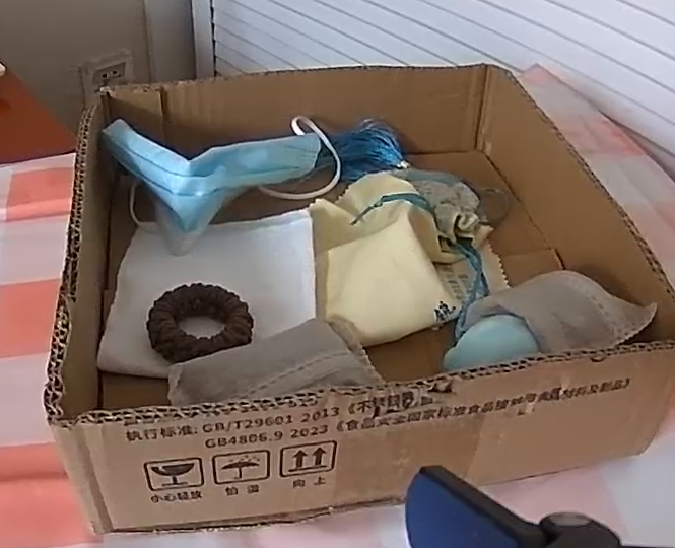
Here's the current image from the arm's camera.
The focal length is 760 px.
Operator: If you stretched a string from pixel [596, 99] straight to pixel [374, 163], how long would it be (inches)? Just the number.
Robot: 9.9
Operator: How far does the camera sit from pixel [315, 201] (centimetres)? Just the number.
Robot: 44.8
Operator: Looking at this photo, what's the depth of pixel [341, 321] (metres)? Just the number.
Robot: 0.348
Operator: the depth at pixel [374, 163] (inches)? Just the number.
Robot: 18.6
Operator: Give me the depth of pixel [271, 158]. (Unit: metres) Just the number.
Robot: 0.394
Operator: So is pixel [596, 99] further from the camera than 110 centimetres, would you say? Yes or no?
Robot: No.
